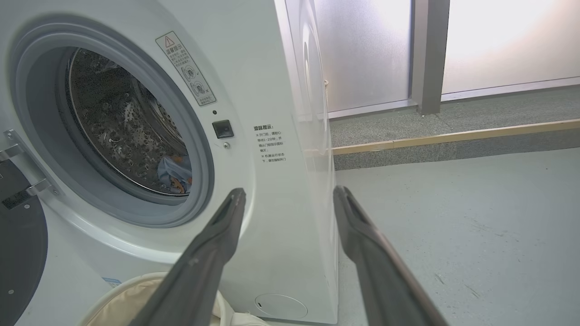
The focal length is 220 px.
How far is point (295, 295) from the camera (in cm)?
42.0
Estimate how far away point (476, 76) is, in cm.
104.6
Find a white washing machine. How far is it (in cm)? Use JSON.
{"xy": [172, 84], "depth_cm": 26.2}
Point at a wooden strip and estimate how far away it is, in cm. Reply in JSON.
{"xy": [409, 141], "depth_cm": 91.3}
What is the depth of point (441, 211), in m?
0.718
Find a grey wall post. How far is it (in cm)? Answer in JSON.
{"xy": [429, 80], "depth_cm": 100.4}
